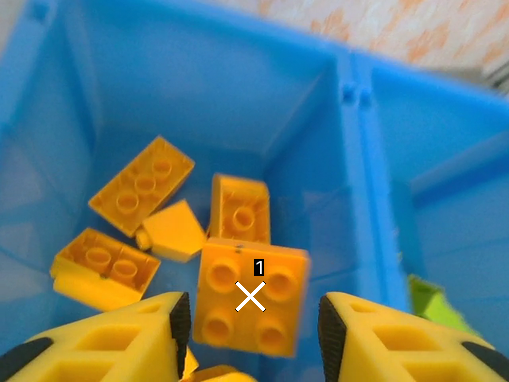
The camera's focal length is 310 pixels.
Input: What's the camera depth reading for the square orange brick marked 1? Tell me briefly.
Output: Looks like 10.9 cm.
